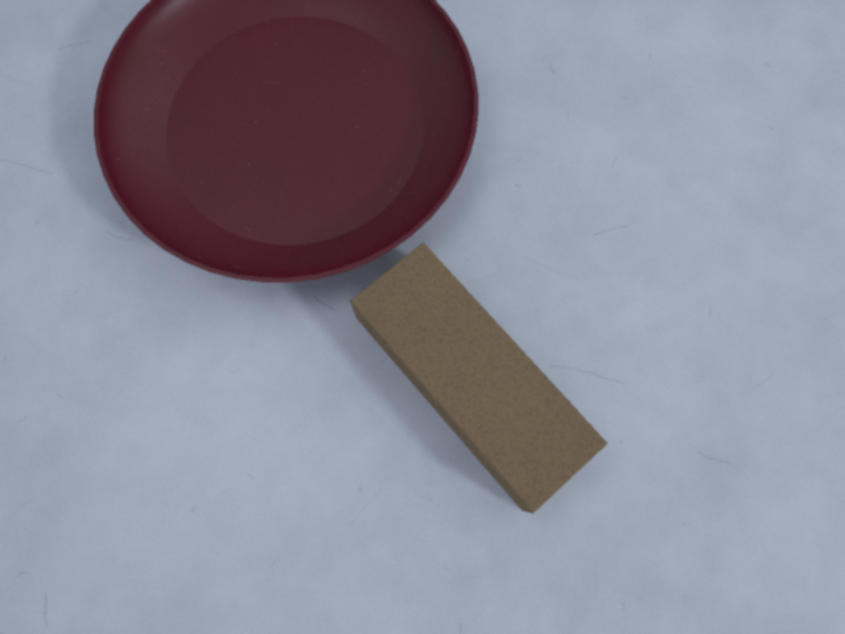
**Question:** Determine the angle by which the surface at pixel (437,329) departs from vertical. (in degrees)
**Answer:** around 90°

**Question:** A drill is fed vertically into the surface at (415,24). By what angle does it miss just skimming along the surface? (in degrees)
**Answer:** around 52°

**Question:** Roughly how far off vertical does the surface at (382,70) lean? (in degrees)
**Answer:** around 90°

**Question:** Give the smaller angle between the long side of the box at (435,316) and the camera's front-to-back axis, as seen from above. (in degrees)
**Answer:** around 42°

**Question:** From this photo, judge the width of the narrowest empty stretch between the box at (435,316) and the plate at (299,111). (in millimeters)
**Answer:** around 8 millimetres

